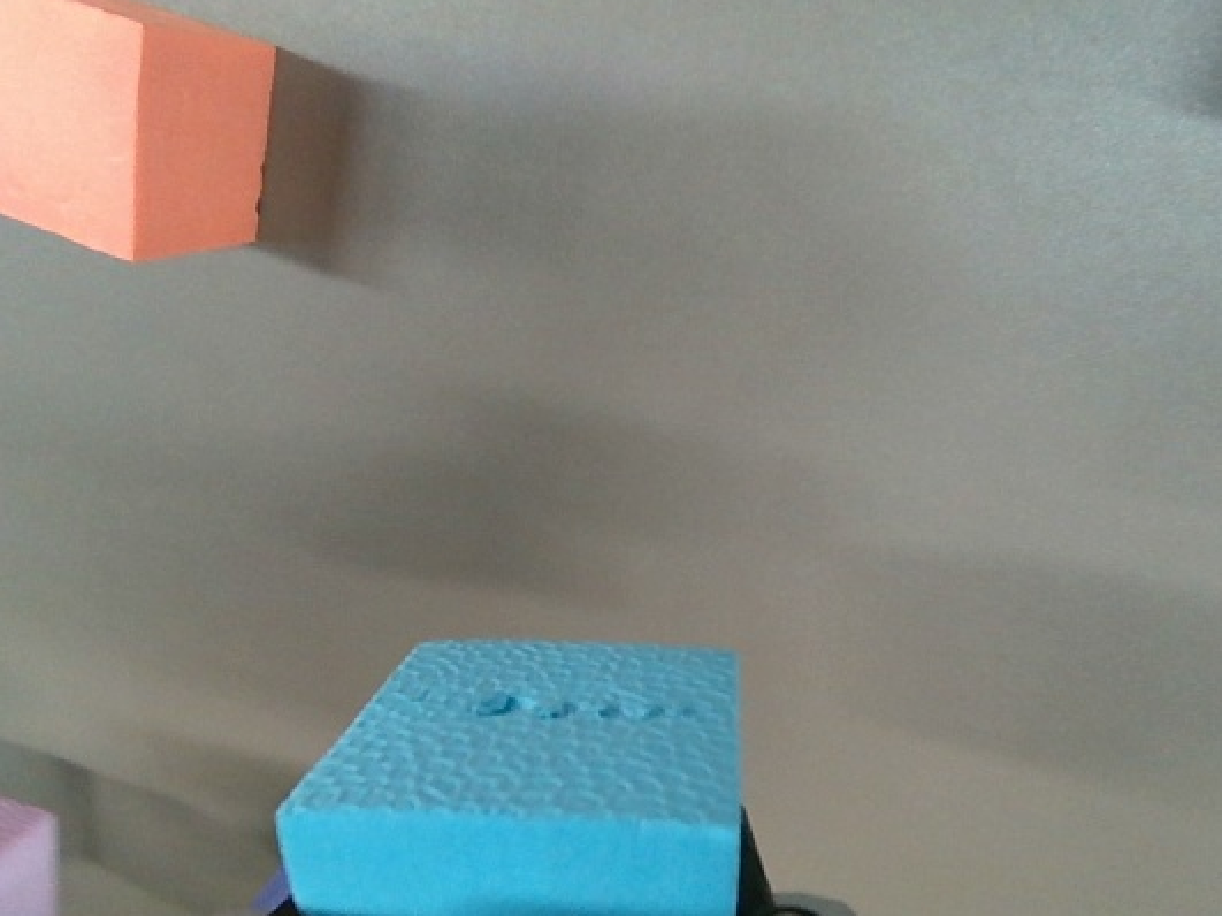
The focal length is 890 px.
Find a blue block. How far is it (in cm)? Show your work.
Pixel: (512, 843)
Opposite edges: (284, 853), (737, 853)
Size in the image = 737 - 284 = 453 px
Physical size ≈ 5.6 cm
Distance = focal length * physical size / size in the image = 890 * 5.6 / 453 = 11.0 cm
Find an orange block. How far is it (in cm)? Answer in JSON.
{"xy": [109, 113], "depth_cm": 23.3}
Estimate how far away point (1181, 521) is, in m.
0.26
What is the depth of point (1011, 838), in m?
0.32
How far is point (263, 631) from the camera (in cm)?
36.9
